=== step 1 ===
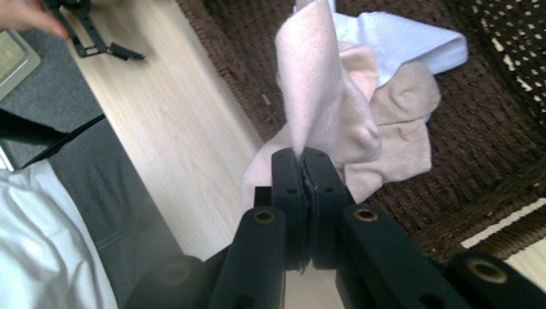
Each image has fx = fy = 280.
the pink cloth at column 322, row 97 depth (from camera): 12.5 cm.
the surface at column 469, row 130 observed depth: 30.7 cm.
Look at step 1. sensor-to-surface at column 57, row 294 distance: 39.8 cm.
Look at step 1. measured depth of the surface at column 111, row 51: 34.3 cm.
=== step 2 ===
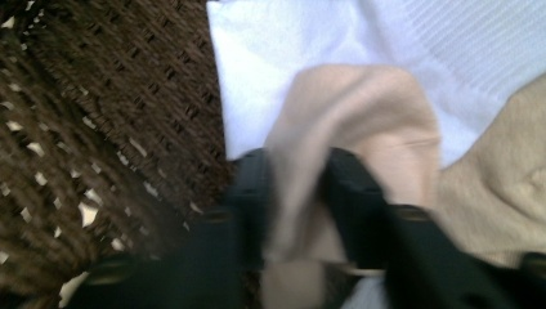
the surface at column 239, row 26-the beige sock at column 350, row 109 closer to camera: The beige sock at column 350, row 109.
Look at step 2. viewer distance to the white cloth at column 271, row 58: 13.9 cm.
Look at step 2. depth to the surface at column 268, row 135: 13.7 cm.
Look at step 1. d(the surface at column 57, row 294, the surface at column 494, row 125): 60.4 cm.
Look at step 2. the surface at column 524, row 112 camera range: 10.7 cm.
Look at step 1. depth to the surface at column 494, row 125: 30.3 cm.
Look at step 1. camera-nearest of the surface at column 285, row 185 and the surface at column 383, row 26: The surface at column 285, row 185.
